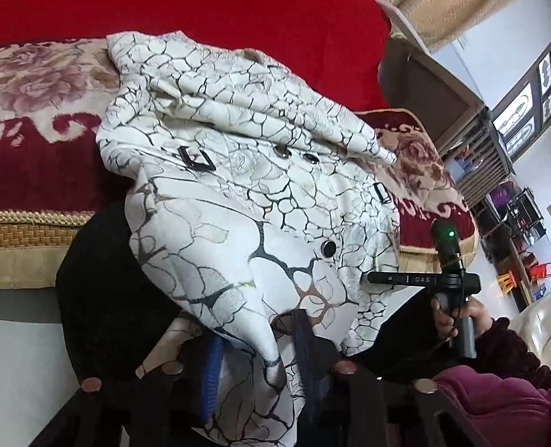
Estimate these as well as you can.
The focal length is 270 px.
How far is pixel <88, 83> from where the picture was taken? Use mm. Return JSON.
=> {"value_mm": 248}
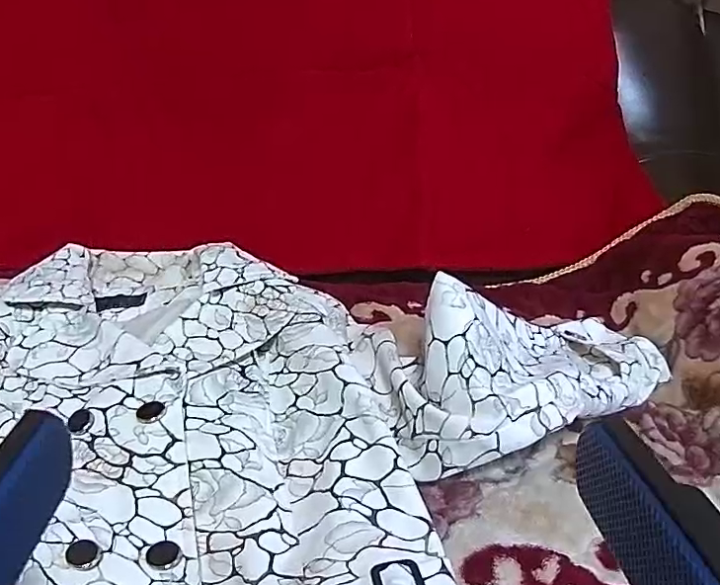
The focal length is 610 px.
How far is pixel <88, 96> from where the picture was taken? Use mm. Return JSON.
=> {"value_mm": 704}
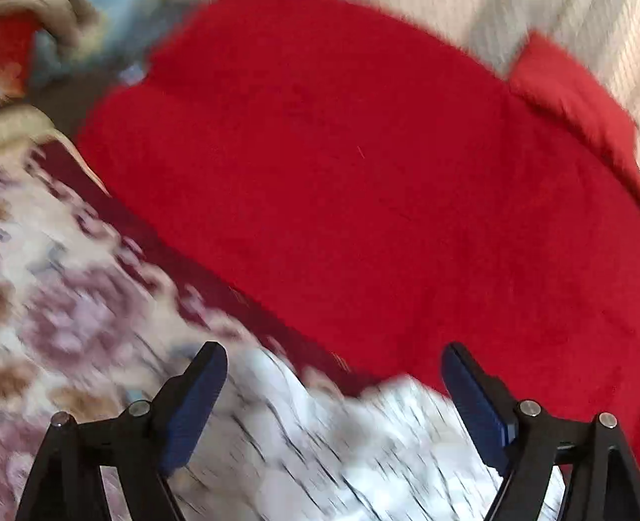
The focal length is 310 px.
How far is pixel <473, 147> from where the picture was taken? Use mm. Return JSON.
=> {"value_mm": 373}
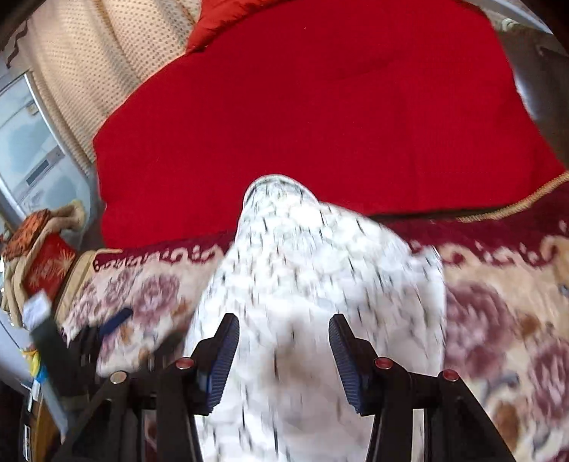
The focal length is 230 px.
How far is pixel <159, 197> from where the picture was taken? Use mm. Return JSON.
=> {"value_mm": 613}
